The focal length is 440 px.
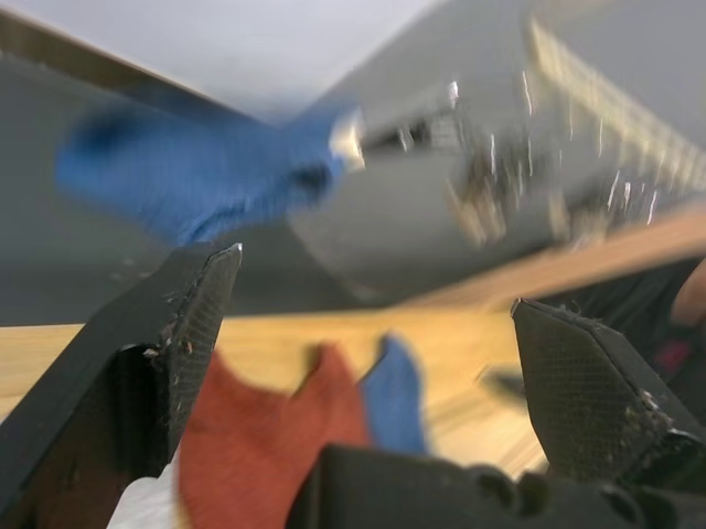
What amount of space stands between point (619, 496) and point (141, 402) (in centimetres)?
6.7

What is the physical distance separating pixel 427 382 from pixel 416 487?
1.229ft

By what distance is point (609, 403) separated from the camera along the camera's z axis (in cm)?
7.2

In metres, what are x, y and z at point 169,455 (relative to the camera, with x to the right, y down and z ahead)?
(-0.030, 0.032, 0.072)

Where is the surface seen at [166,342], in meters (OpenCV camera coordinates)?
(-0.026, 0.011, 0.062)

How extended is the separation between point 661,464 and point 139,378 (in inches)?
3.03

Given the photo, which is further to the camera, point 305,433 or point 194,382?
point 305,433

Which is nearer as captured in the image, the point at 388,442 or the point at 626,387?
the point at 626,387

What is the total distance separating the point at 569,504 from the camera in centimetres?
5.3

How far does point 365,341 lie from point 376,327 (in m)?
0.02

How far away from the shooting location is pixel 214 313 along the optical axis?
0.278ft

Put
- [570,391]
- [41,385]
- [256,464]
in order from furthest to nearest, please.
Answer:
[256,464]
[570,391]
[41,385]

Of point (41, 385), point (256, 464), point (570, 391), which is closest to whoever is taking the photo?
point (41, 385)

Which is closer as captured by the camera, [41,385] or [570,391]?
[41,385]

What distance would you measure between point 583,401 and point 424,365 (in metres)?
0.35

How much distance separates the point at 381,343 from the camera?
0.40m

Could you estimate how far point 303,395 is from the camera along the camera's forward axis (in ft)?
1.04

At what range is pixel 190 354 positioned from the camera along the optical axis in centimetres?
7.1

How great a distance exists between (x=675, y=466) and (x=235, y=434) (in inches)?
10.01

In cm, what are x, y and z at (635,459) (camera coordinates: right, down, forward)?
(4.3, 3.0, 6.5)

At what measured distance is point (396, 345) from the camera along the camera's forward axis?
1.323 ft

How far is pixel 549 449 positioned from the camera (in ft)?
0.28

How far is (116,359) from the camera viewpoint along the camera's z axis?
0.196 ft
